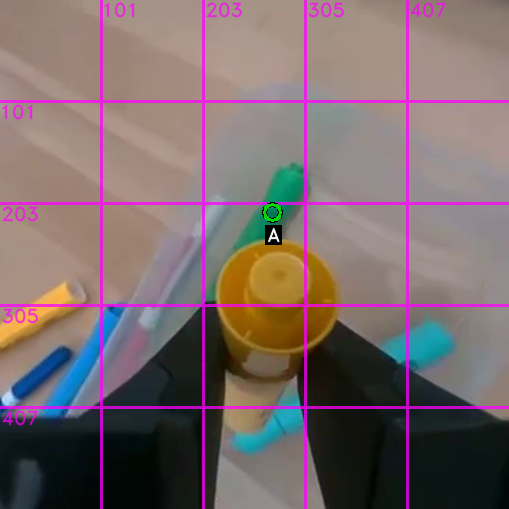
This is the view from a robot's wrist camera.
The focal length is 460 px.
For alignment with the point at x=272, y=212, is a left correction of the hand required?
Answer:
No.
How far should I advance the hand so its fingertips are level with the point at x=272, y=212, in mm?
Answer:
About 144 millimetres.
